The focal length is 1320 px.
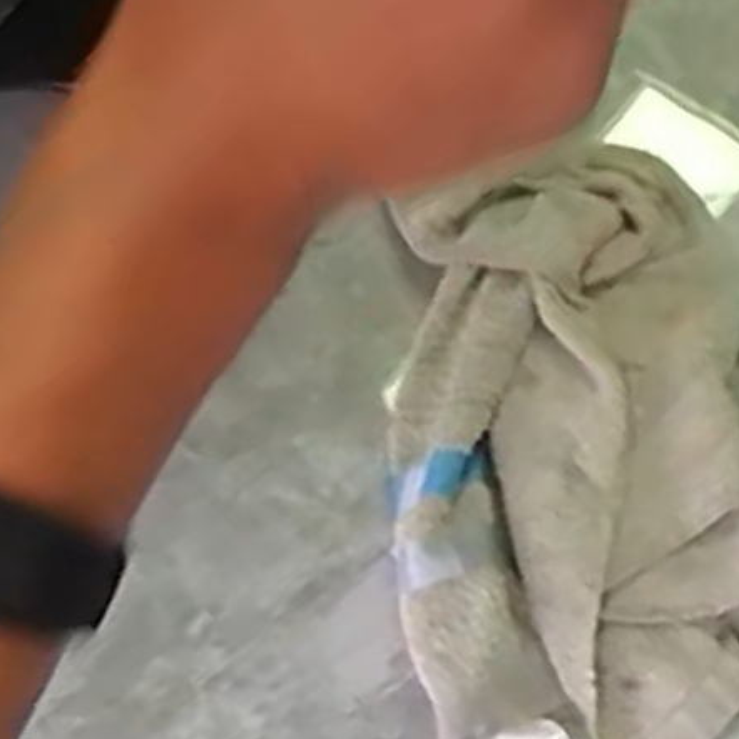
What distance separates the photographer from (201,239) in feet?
0.833

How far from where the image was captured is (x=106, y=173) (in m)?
0.252

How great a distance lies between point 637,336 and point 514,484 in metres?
0.088

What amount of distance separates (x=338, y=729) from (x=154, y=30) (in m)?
0.352

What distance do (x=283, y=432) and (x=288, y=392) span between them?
0.064 ft

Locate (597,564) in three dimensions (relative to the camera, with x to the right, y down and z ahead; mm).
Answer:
(92, 79, 523)

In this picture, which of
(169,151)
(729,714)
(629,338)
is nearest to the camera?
(169,151)

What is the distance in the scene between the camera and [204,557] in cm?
56.1

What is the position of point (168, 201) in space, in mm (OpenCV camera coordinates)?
(-37, -31, 251)

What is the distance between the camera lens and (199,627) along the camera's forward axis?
54.9 cm

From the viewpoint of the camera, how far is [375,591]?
55.3cm

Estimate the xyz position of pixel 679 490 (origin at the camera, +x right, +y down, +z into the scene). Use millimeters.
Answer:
(129, 50, 539)

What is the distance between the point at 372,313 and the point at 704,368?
15.3cm

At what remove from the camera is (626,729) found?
514 mm

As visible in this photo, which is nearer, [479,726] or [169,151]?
[169,151]

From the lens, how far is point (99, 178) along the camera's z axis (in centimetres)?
25.3

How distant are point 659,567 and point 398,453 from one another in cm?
12.0

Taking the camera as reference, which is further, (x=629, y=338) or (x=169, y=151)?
(x=629, y=338)

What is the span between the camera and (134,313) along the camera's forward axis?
0.255 m

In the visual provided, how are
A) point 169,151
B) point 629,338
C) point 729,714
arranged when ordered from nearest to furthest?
1. point 169,151
2. point 729,714
3. point 629,338

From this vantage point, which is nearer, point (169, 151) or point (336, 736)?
point (169, 151)

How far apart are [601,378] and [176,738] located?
22.9 centimetres

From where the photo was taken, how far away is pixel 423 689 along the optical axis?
20.97 inches
